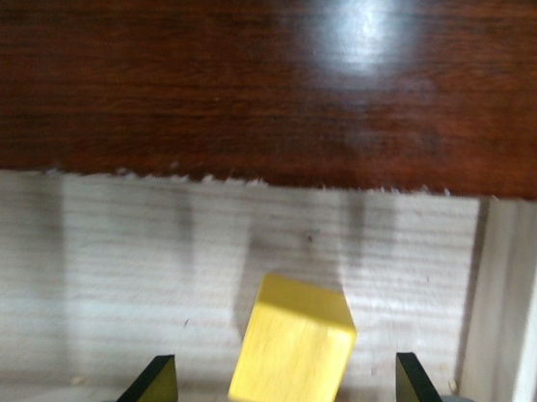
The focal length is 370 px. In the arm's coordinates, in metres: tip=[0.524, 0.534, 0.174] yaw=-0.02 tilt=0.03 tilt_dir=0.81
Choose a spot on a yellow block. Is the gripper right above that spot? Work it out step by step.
Yellow block: pixel (294, 343)
Spot straight below the gripper: (287, 351)
Offset right in the picture ~ 0.004 m
Offset up in the picture ~ 0.003 m
Picture right, in the arm's axes = (cos(yaw), sin(yaw)) = (cos(-0.02), sin(-0.02)) = (1.000, -0.020)
Picture up, in the arm's axes = (-sin(yaw), cos(yaw)) = (0.020, 1.000)
Move = offset right * picture right + offset up * picture up = 0.004 * (1.000, -0.020) + 0.003 * (0.020, 1.000) = (0.004, 0.003) m
Goal = tip + move = (0.524, 0.534) + (0.004, 0.003) = (0.528, 0.537) m
Length of the move = sqrt(0.004**2 + 0.003**2) = 0.005 m
Lined up (within 0.02 m)? 0.005 < 0.02, so yes
